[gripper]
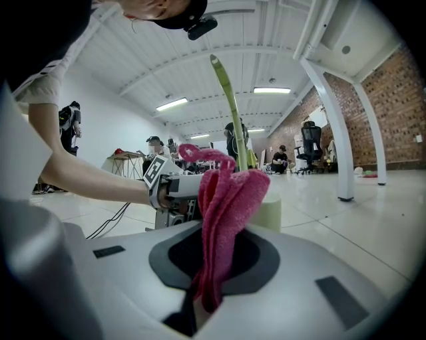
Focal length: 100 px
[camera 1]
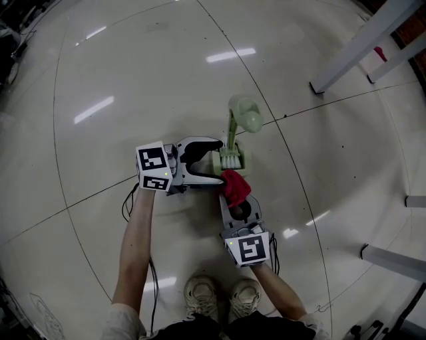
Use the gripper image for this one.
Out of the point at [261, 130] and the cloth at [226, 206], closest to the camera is the cloth at [226, 206].
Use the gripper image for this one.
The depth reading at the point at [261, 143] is 6.33 m.
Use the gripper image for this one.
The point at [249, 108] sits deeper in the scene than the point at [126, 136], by 1.36 m.
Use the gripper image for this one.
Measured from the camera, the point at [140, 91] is 2.27 m away.
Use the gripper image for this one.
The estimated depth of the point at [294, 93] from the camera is 2.56 m.
